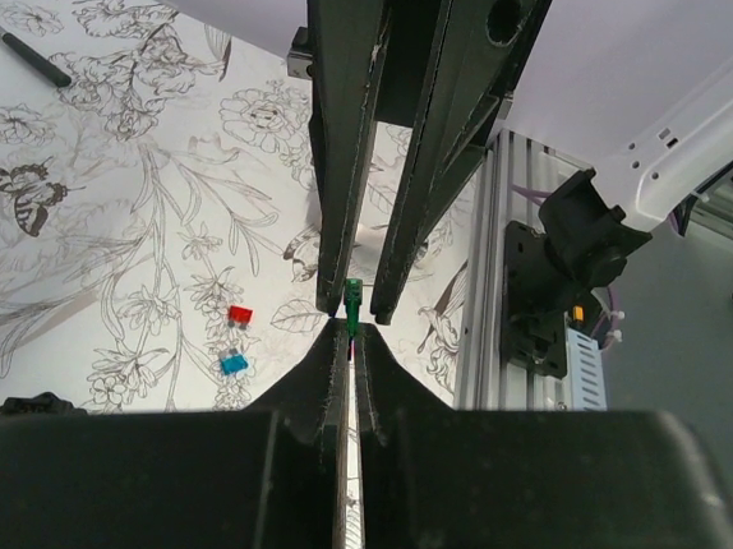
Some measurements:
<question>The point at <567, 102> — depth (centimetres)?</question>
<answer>Depth: 70.9 cm.</answer>
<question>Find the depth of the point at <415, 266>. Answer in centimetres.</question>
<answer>About 52.1 cm.</answer>
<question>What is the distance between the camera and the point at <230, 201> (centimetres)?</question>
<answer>It's about 48.6 cm away.</answer>
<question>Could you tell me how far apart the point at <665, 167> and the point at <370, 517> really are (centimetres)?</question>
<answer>They're about 41.6 cm apart.</answer>
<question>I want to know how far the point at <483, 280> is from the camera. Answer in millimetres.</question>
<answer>Close to 540 mm.</answer>
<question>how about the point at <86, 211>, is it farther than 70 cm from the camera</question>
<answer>no</answer>
